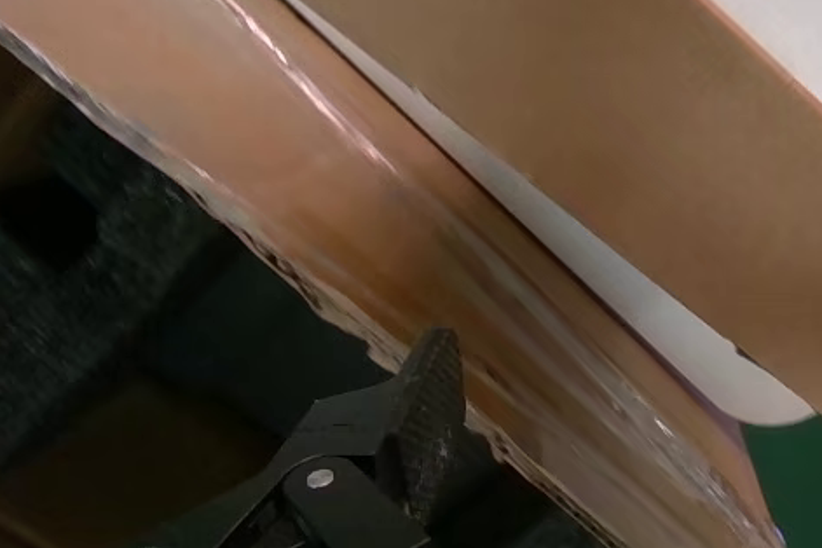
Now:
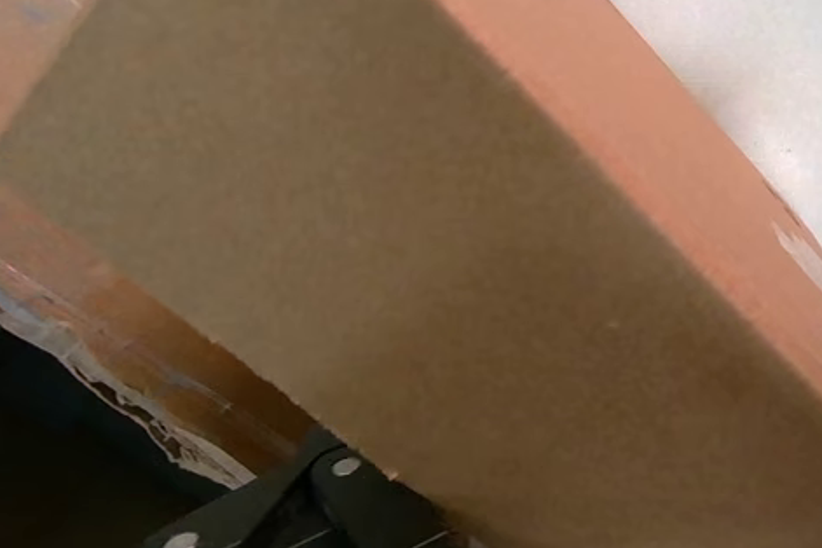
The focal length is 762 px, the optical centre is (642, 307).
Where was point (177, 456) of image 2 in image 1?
[317, 310]
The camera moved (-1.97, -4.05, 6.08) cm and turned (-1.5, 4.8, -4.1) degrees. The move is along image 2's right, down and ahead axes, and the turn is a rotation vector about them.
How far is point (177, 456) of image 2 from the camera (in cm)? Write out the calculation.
Match in image 1: (317, 310)
Lens distortion: small
Without the rotation = (317, 310) rotated by (1.5, -4.8, 4.1) degrees = (240, 263)
Parallax in y = 263 - 456 = -193 px
Pixels from centre = 263 - 307 = -44 px
Depth = (focal length * move down - pixels from centre * move ahead) / parallax = (762 * (-4.05) - (-44) * 6.08) / (-193) = (-3086.1 - (-267.52)) / (-193) = -2818.58 / (-193) = 14.6 cm
